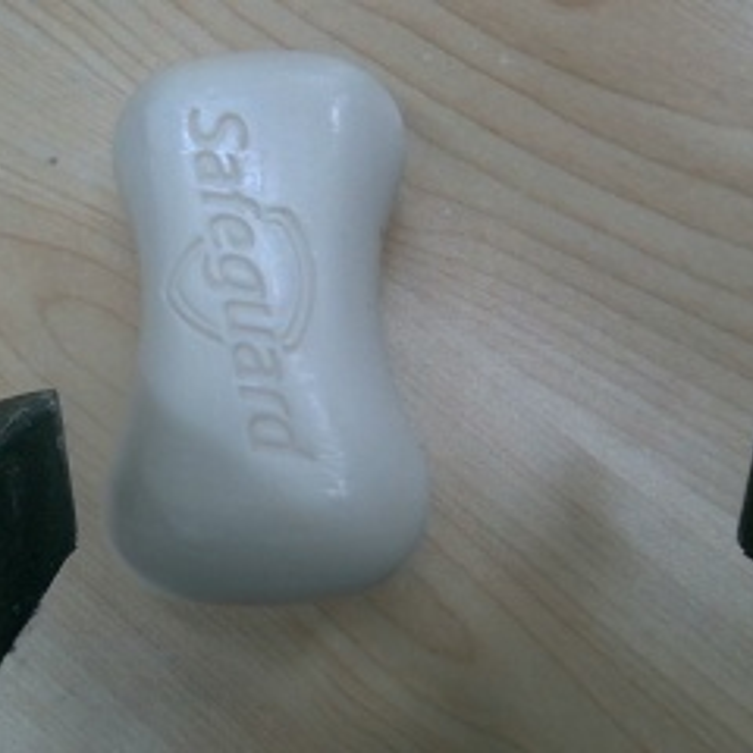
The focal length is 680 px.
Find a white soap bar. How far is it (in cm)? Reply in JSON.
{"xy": [271, 494], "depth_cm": 9.6}
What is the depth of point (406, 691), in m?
0.118
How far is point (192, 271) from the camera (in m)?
0.102
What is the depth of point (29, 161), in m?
0.141
